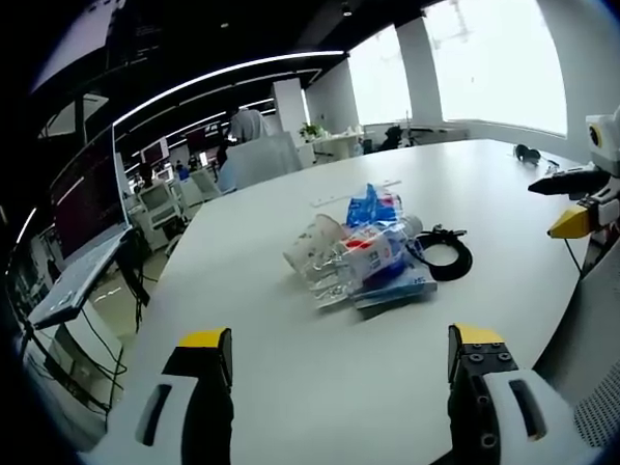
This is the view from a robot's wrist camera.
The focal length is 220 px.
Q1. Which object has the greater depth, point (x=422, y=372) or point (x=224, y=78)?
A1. point (x=224, y=78)

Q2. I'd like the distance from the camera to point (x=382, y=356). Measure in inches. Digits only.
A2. 7.3

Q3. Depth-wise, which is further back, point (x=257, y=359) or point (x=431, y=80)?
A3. point (x=431, y=80)

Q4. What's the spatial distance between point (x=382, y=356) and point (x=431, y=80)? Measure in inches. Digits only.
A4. 129.4

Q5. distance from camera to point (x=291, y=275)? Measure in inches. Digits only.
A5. 13.6

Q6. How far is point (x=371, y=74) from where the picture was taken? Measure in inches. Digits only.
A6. 127.0

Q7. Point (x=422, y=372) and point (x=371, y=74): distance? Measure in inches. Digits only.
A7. 176.6

